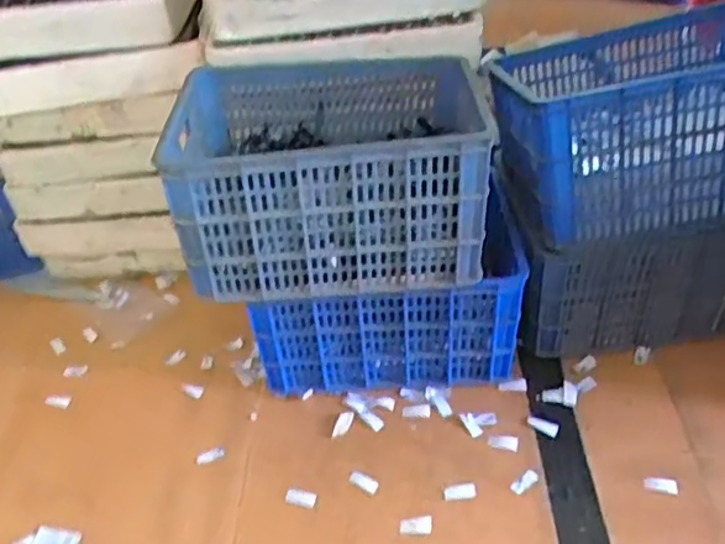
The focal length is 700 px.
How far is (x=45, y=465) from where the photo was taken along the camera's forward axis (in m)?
1.17

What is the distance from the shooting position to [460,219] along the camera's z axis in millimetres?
1026

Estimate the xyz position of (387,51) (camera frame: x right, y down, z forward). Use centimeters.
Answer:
(4.0, -36.4, 116.1)

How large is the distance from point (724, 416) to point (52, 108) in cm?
128.1

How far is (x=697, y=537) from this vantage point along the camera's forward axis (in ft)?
3.33

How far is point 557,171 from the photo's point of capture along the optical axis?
1.03m

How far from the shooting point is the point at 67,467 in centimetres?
116.8

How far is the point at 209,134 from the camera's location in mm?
1153

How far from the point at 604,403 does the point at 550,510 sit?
24.2cm

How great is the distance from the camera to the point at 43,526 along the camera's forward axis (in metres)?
1.07

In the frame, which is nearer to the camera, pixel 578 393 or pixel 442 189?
pixel 442 189

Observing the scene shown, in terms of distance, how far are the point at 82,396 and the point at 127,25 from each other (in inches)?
26.43

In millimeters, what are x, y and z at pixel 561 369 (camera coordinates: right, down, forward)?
(356, 174, 1283)

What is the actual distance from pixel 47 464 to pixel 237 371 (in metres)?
0.36

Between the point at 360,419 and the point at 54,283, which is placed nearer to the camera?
the point at 360,419

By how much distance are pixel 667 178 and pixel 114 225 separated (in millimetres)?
1016

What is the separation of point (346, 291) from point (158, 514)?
471 millimetres

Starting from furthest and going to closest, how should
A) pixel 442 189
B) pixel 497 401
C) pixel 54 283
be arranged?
1. pixel 54 283
2. pixel 497 401
3. pixel 442 189

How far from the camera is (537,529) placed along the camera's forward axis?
3.410ft

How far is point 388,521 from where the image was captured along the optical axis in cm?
108.4

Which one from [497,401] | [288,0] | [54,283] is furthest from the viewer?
[54,283]

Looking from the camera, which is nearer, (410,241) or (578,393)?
(410,241)

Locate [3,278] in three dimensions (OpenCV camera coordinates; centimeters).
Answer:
(-79.2, 1.5, 150.2)
